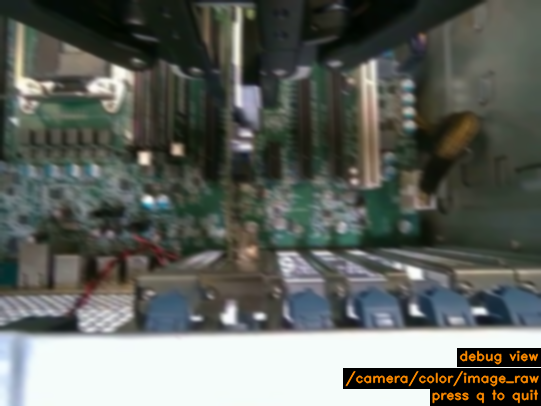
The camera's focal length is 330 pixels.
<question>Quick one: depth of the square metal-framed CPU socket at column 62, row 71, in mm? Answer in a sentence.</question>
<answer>The range from the camera to the square metal-framed CPU socket at column 62, row 71 is 220 mm.</answer>
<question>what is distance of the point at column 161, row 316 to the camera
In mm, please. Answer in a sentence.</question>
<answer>The camera is separated from the point at column 161, row 316 by 91 mm.</answer>
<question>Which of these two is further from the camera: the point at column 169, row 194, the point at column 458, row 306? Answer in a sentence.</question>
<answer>When the point at column 169, row 194 and the point at column 458, row 306 are compared by camera distance, the farther is the point at column 169, row 194.</answer>
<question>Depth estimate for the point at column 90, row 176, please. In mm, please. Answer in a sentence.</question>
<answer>From where the picture was taken, the point at column 90, row 176 is about 217 mm away.</answer>
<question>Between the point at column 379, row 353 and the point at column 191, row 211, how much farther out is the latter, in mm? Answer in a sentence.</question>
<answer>Measured from the camera, the point at column 191, row 211 sits behind the point at column 379, row 353 by 154 mm.</answer>
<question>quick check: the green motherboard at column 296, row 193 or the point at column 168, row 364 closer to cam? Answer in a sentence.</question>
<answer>Between the green motherboard at column 296, row 193 and the point at column 168, row 364, the one closer to the camera is the point at column 168, row 364.</answer>
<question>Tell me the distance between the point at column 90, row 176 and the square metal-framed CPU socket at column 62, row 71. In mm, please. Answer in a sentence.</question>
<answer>The distance of the point at column 90, row 176 from the square metal-framed CPU socket at column 62, row 71 is about 73 mm.</answer>
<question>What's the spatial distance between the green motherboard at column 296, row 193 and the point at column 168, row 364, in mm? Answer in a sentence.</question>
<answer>The straight-line distance between the green motherboard at column 296, row 193 and the point at column 168, row 364 is 163 mm.</answer>
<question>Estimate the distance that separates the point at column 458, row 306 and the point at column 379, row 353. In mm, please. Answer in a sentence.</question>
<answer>Going straight from the point at column 458, row 306 to the point at column 379, row 353 covers 47 mm.</answer>
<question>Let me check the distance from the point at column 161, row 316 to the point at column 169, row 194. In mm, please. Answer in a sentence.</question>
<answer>A string stretched from the point at column 161, row 316 to the point at column 169, row 194 would measure 136 mm.</answer>
